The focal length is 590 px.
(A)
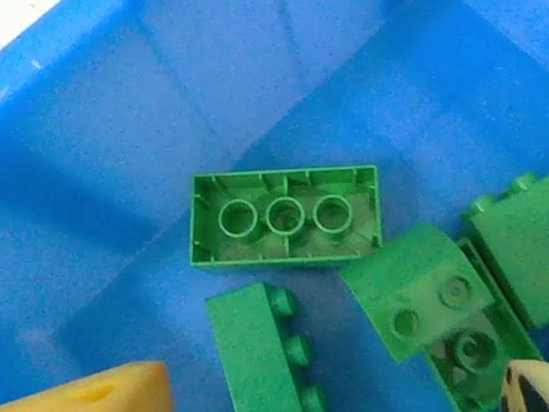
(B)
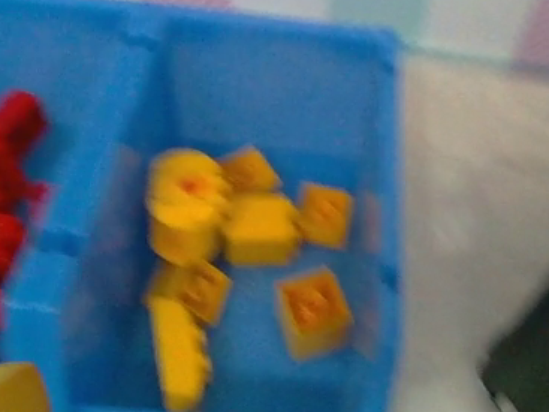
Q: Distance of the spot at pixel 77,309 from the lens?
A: Close to 26.6 centimeters.
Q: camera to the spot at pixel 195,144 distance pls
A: Approximately 43.6 centimeters.
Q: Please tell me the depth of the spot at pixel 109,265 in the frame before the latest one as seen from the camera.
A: Around 21.7 centimeters.
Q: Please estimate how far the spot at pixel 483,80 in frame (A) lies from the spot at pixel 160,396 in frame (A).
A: About 17.9 centimeters, straight-line.
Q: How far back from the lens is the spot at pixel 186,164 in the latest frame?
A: 35.7 centimeters.
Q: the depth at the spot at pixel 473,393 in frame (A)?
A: Maybe 18.0 centimeters.
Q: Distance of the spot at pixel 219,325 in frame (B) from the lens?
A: Looks like 36.0 centimeters.
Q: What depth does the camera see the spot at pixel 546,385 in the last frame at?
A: 27.1 centimeters or so.
